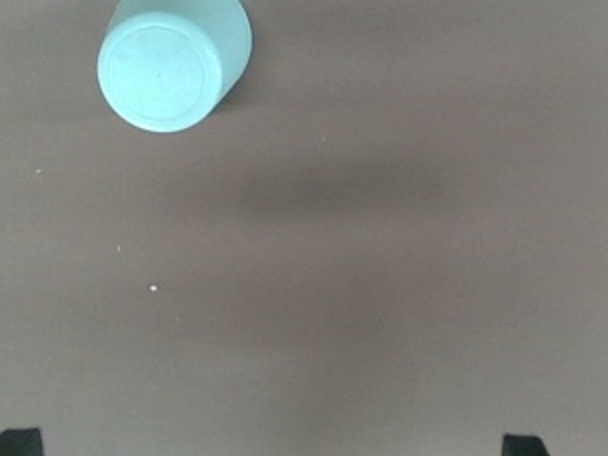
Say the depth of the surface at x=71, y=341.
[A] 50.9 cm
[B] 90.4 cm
A
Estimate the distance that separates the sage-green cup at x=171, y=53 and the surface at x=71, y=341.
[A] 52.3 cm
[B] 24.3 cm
B
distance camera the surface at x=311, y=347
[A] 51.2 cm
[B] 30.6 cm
A
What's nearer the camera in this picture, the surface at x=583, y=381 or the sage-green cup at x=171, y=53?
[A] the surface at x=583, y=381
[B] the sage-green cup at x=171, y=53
B
